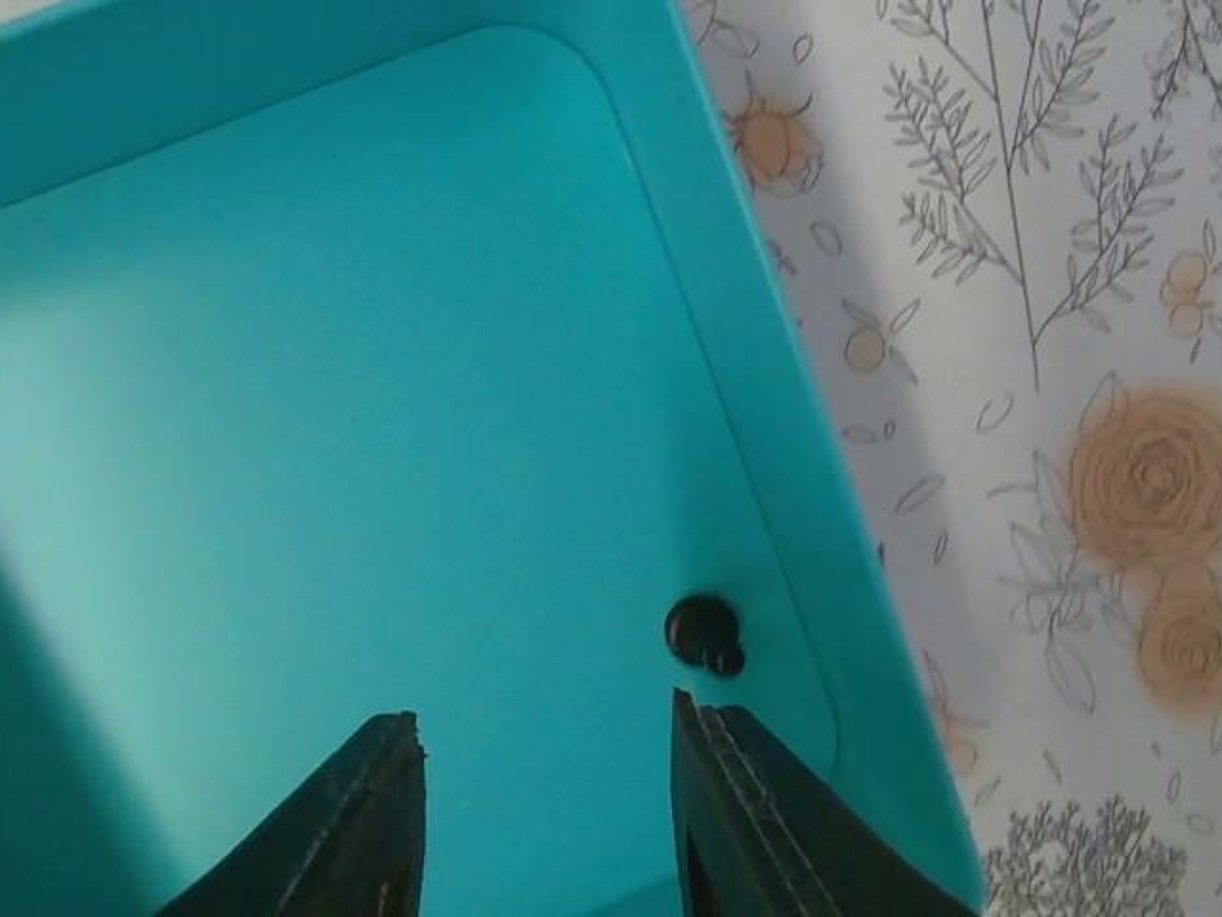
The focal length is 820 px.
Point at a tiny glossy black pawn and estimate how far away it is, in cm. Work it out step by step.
Pixel: (699, 621)
Edge pixels: (665, 636), (739, 636)
Size in the image = 739 − 665 = 74 px
Actual size ≈ 1.6 cm
Distance = focal length × actual size / size in the image = 820 × 1.6 / 74 = 17.7 cm
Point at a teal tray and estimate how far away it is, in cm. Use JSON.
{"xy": [279, 405], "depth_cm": 16.6}
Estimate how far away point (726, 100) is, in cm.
17.0
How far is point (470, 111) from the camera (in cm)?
16.4
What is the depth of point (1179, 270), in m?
0.182
